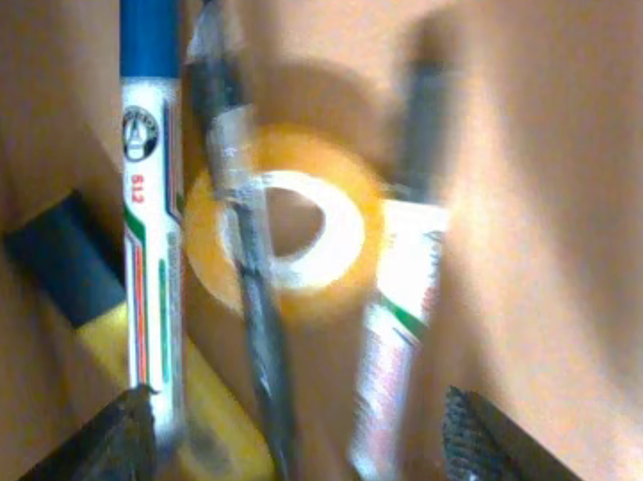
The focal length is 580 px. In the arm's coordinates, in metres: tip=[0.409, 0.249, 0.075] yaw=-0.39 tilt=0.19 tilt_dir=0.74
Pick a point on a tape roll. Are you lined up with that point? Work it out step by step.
Tape roll: pixel (323, 273)
Going straight down, the gripper lands at: (284, 256)
Error right in the picture ~ 0.010 m
Error up in the picture ~ -0.004 m
Picture right, in the arm's axes = (cos(yaw), sin(yaw)) = (cos(-0.39), sin(-0.39)) = (0.925, -0.380)
Picture up, in the arm's axes = (-sin(yaw), cos(yaw)) = (0.380, 0.925)
Move = error right * picture right + error up * picture up = 0.010 * (0.925, -0.380) + (-0.004) * (0.380, 0.925) = (0.008, -0.007) m
Target = tip + move = (0.409, 0.249) + (0.008, -0.007) = (0.417, 0.242) m
Distance to move = sqrt(0.008**2 + (-0.007)**2) = 0.011 m
Lined up (within 0.02 m)? 0.011 < 0.02, so yes
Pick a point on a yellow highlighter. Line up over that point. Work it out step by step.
Yellow highlighter: pixel (57, 246)
Going straight down, the gripper lands at: (284, 256)
Error right in the picture ~ -0.062 m
Error up in the picture ~ 0.007 m
Picture right, in the arm's axes = (cos(yaw), sin(yaw)) = (cos(-0.39), sin(-0.39)) = (0.925, -0.380)
Picture up, in the arm's axes = (-sin(yaw), cos(yaw)) = (0.380, 0.925)
Move = error right * picture right + error up * picture up = -0.062 * (0.925, -0.380) + 0.007 * (0.380, 0.925) = (-0.055, 0.030) m
Target = tip + move = (0.409, 0.249) + (-0.055, 0.030) = (0.354, 0.279) m
Distance to move = sqrt((-0.055)**2 + 0.030**2) = 0.063 m
Already lined up (within 0.02 m)? 0.063 >= 0.02, so no
